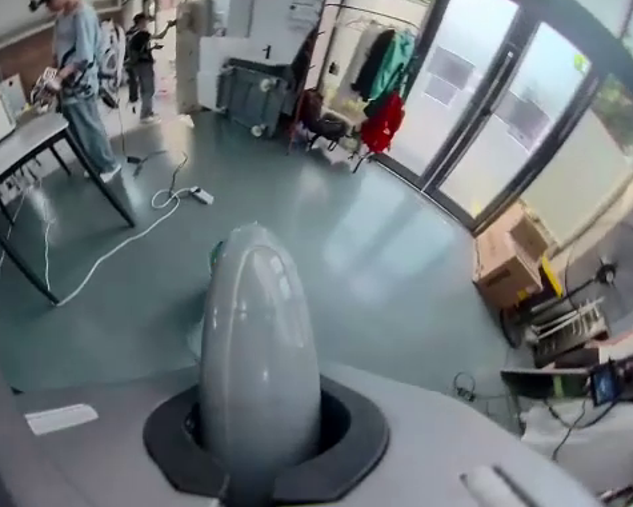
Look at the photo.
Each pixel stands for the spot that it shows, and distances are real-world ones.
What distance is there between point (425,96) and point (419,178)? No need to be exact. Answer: 0.9 m
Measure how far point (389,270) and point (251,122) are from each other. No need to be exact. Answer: 2.2 m
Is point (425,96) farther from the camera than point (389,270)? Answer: Yes
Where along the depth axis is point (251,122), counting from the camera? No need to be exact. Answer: 2.1 m
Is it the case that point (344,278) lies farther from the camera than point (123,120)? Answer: No
